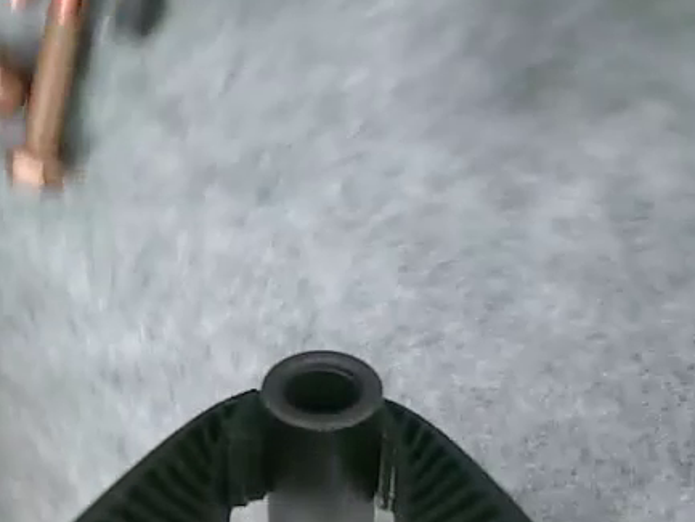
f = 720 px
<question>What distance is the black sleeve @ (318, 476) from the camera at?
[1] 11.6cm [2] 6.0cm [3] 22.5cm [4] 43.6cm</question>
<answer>[1] 11.6cm</answer>
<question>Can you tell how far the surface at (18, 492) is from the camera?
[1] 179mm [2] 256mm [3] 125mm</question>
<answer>[2] 256mm</answer>
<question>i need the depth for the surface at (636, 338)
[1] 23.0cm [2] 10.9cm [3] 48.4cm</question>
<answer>[1] 23.0cm</answer>
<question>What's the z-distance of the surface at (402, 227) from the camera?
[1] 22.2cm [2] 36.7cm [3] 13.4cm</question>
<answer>[1] 22.2cm</answer>
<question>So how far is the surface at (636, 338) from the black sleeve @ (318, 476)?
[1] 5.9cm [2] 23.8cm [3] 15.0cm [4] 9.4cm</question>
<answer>[3] 15.0cm</answer>
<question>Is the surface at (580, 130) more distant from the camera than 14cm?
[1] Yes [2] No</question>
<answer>[1] Yes</answer>
